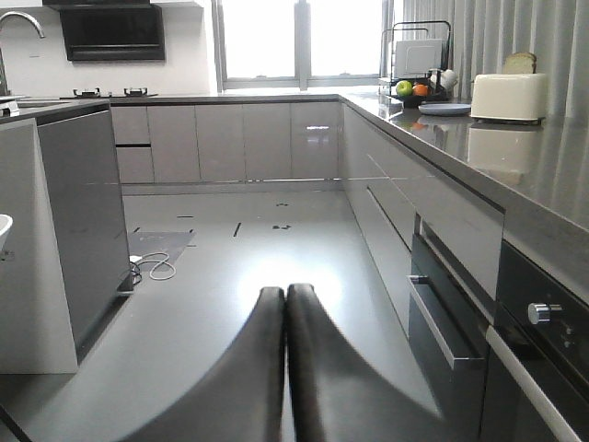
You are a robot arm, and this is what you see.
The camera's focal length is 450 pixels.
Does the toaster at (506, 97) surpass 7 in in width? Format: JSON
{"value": false}
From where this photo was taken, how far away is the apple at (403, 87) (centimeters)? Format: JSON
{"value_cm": 222.0}
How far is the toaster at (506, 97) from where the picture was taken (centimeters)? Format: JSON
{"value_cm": 147.9}
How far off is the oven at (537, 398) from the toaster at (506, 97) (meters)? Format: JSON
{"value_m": 1.087}
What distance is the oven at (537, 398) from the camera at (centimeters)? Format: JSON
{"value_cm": 65.7}
